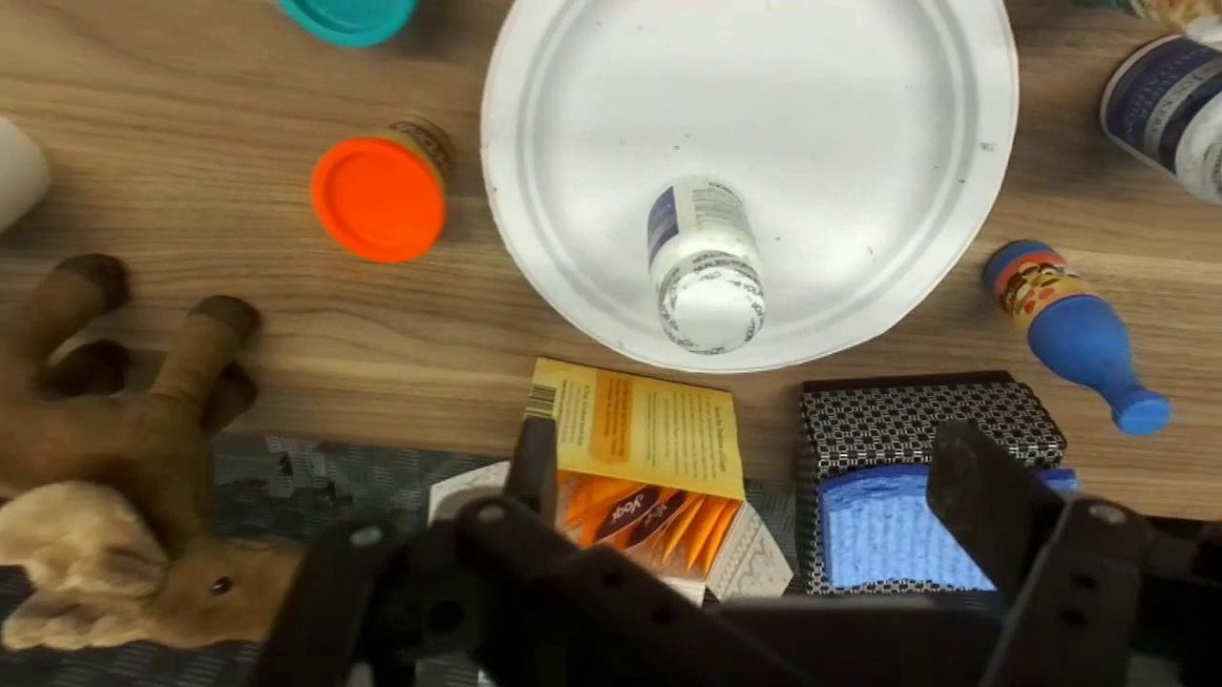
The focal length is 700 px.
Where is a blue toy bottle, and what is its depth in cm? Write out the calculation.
Pixel: (1079, 328)
Opposite edges: (1049, 368), (1111, 306)
Size in pixels = √((1111 − 1049)² + (368 − 306)²) = 88 px
Physical size ≈ 3.4 cm
Distance = focal length × physical size / size in pixels = 700 × 3.4 / 88 = 27.0 cm
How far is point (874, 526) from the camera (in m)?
0.331
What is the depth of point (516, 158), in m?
0.303
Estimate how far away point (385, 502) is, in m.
0.648
